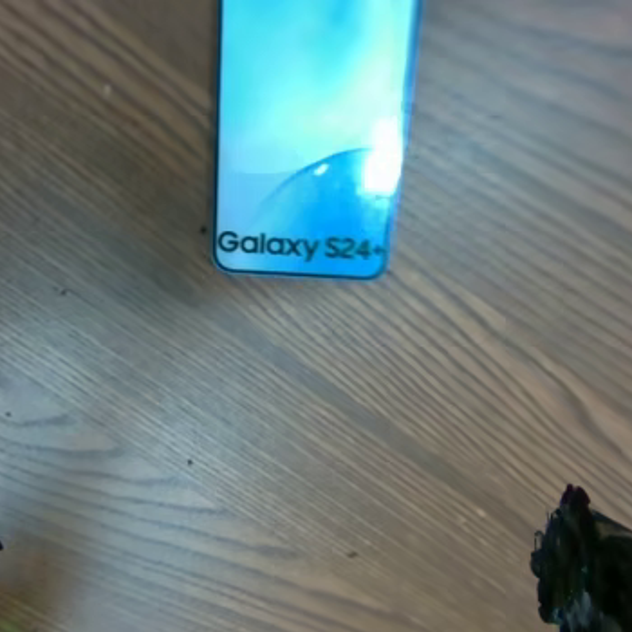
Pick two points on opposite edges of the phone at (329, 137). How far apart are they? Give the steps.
Actual size ≈ 7.4 cm
Endpoints: (216, 134), (404, 140)
Size in pixels = √((404 − 216)² + (140 − 134)²) = 188 px
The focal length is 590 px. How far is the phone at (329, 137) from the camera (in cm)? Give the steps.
Depth = focal length × actual size ÷ size in pixels = 590 × 7.4 ÷ 188 = 23.2 cm
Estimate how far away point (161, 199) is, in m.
0.25
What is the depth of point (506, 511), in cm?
31.1
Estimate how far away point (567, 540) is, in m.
0.09
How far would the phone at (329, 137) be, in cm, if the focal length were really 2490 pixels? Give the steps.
Depth = focal length × actual size ÷ size in pixels = 2490 × 7.4 ÷ 188 = 98.0 cm
